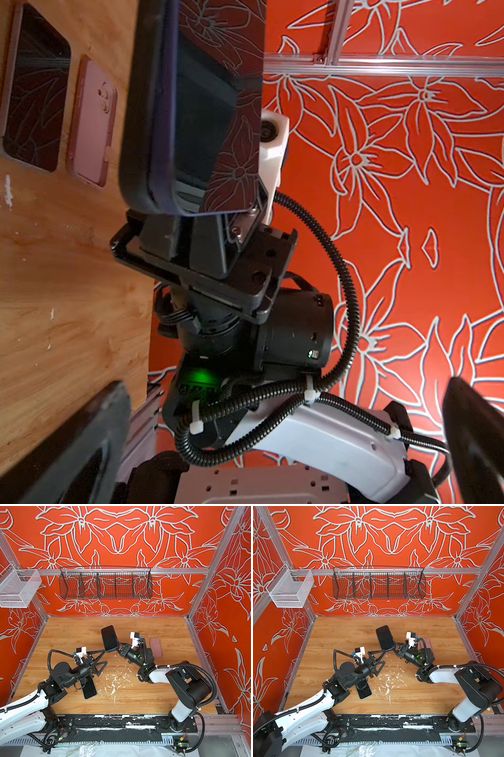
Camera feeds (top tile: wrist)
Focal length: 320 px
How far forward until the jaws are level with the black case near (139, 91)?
Approx. 3.5 centimeters.
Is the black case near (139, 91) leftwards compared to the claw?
Yes
